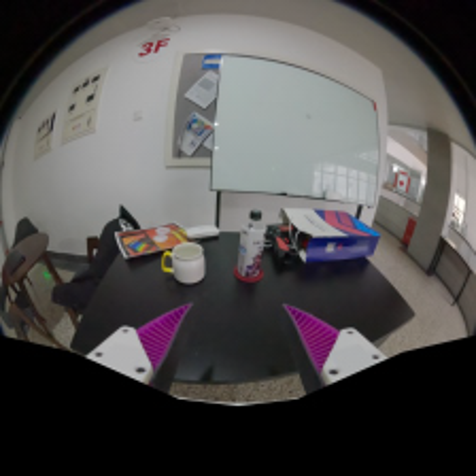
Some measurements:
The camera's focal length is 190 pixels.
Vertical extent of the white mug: 85mm
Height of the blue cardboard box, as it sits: 110mm
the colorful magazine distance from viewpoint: 622mm
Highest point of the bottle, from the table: 159mm
